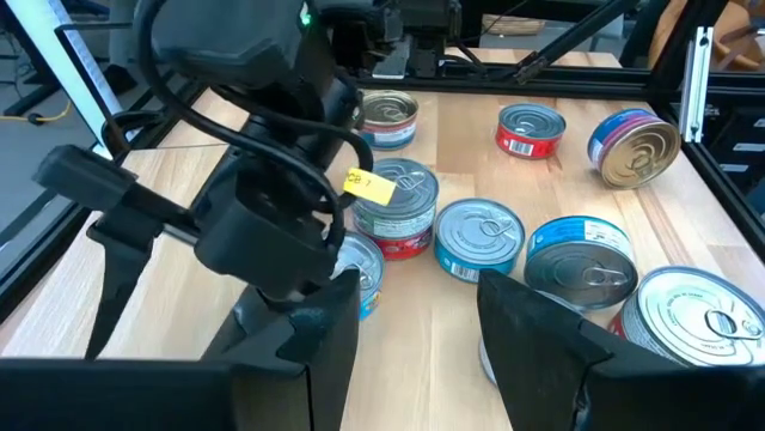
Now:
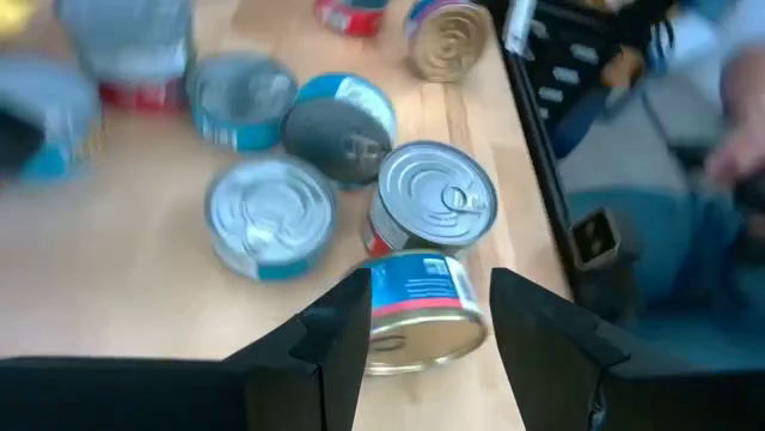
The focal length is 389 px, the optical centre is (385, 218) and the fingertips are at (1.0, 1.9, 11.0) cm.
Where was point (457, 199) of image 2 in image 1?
[724, 324]
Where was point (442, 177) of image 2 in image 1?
[700, 301]
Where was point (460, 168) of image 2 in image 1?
[717, 291]
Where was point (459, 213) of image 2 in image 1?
[733, 340]
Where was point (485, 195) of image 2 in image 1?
[755, 318]
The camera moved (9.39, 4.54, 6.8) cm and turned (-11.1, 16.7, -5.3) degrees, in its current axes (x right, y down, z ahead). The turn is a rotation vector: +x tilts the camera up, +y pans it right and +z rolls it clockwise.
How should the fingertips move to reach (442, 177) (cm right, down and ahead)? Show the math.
In image 1: (700, 301)
Lens distortion: small
With the camera's turn undone = (700, 301) rotated by (11.1, -16.7, 5.3) degrees = (536, 236)
Parallax in x = 536 - 442 = 94 px
Pixels from centre = 536 - 385 = 151 px
Depth = (focal length × move right - pixels from centre × move ahead) / parallax = (389 × 9.39 - 151 × 6.8) / 94 = (3652.71 - 1026.8) / 94 = 2625.91 / 94 = 27.9 cm
Right of the camera = (x - centre x) × depth / focal length = (442 - 385) × 27.9 / 389 = 4.1 cm
Down from the camera = (y - centre y) × depth / focal length = (177 - 218) × 27.9 / 389 = -2.9 cm
Offset = (right, down, depth) - fingertips = (4.1, -2.9, 27.9) - (1.0, 1.9, 11.0) = (3.1, -4.8, 16.9) cm
Is that point where the fingertips would close? no
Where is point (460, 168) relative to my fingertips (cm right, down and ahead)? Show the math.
In image 1: (717, 291)
Lens distortion: small
With the camera's turn undone = (717, 291) rotated by (11.1, -16.7, 5.3) degrees = (549, 229)
Parallax in x = 549 - 460 = 89 px
Pixels from centre = 549 - 385 = 164 px
Depth = (focal length × move right - pixels from centre × move ahead) / parallax = (389 × 9.39 - 164 × 6.8) / 89 = (3652.71 - 1115.2) / 89 = 2537.51 / 89 = 28.5 cm
Right of the camera = (x - centre x) × depth / focal length = (460 - 385) × 28.5 / 389 = 5.5 cm
Down from the camera = (y - centre y) × depth / focal length = (168 - 218) × 28.5 / 389 = -3.7 cm
Offset = (right, down, depth) - fingertips = (5.5, -3.7, 28.5) - (1.0, 1.9, 11.0) = (4.5, -5.6, 17.5) cm
Is that point where the fingertips would close? no
